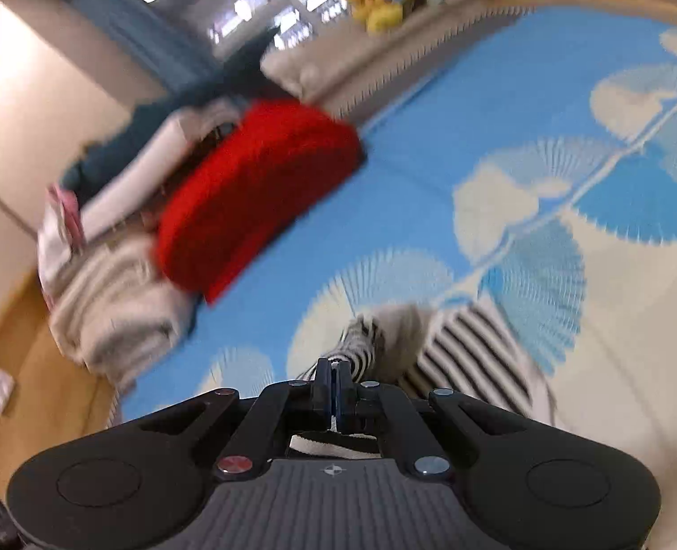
Relative to the camera, the point at column 300, row 214 sits at a depth of 79.6 centimeters.
In this image, the depth of the point at column 522, row 324 is roughly 28.5 centimeters.
From the viewpoint of this photo, the point at column 527, row 513 is 3.8 centimeters away.
From the viewpoint of this photo, the point at column 518, row 436 is 5.9 centimeters away.
The point at column 177, row 82 appears at a camera distance of 138.7 centimeters.
